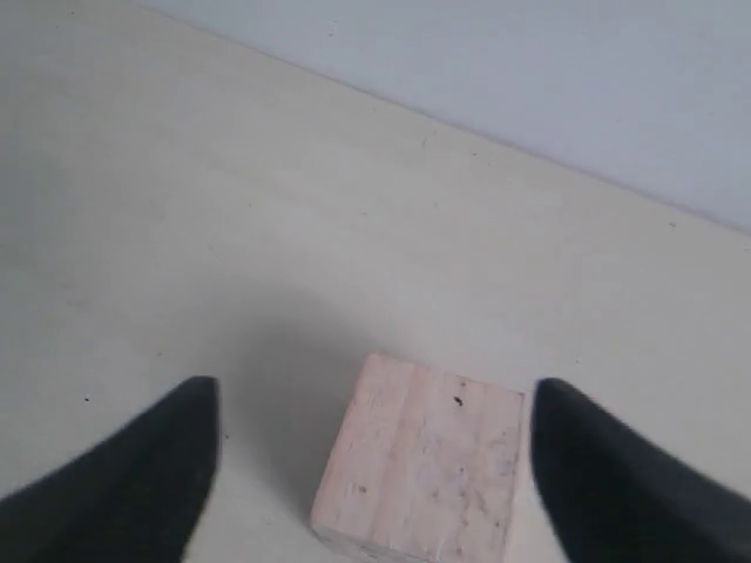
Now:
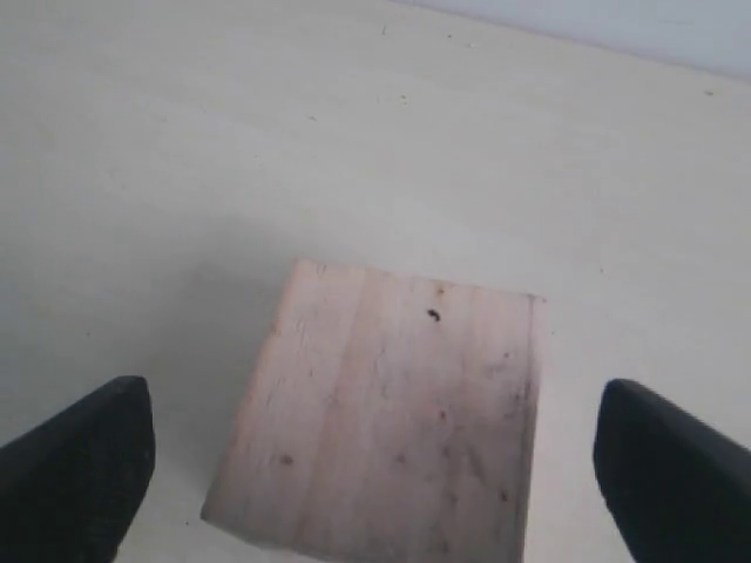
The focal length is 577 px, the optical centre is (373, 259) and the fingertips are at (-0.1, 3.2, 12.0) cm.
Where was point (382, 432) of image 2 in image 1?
[422, 477]
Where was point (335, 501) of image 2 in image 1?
[393, 518]
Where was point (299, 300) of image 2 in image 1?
[369, 382]
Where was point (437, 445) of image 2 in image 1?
[457, 488]
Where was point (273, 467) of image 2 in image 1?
[354, 493]
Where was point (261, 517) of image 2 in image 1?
[347, 524]
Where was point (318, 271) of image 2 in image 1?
[381, 361]
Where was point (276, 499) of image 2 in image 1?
[356, 513]
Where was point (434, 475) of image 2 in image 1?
[455, 507]
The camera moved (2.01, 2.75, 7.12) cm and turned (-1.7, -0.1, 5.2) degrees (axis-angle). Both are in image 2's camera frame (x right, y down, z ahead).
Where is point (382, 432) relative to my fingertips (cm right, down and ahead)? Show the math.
Match in image 1: (422, 477)
Lens distortion: small
Without the rotation = (422, 477) rotated by (1.7, 0.1, -5.2) degrees = (441, 452)
Parallax in x = 441 - 382 = 59 px
Pixels from centre = 441 - 373 = 68 px
Depth = (focal length * move right - pixels from centre * move ahead) / parallax = (577 * 2.01 - 68 * 7.12) / 59 = (1159.77 - 484.16) / 59 = 675.61 / 59 = 11.5 cm
Right of the camera = (x - centre x) * depth / focal length = (382 - 373) * 11.5 / 577 = 0.2 cm
Down from the camera = (y - centre y) * depth / focal length = (432 - 259) * 11.5 / 577 = 3.4 cm
From the fingertips = (right, down, depth) - fingertips = (0.2, 3.4, 11.5) - (-0.1, 3.2, 12.0) = (0.3, 0.2, -0.5) cm
If I closed now, would that point be between the fingertips? yes
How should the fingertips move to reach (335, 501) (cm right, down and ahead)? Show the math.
Match in image 1: (393, 518)
Lens distortion: small
Without the rotation = (393, 518) rotated by (1.7, 0.1, -5.2) degrees = (416, 495)
Parallax in x = 416 - 335 = 81 px
Pixels from centre = 416 - 373 = 43 px
Depth = (focal length * move right - pixels from centre * move ahead) / parallax = (577 * 2.01 - 43 * 7.12) / 81 = (1159.77 - 306.16) / 81 = 853.61 / 81 = 10.5 cm
Right of the camera = (x - centre x) * depth / focal length = (335 - 373) * 10.5 / 577 = -0.7 cm
Down from the camera = (y - centre y) * depth / focal length = (501 - 259) * 10.5 / 577 = 4.4 cm
From the fingertips = (right, down, depth) - fingertips = (-0.7, 4.4, 10.5) - (-0.1, 3.2, 12.0) = (-0.6, 1.2, -1.5) cm
If I closed now, would that point be between the fingertips? yes
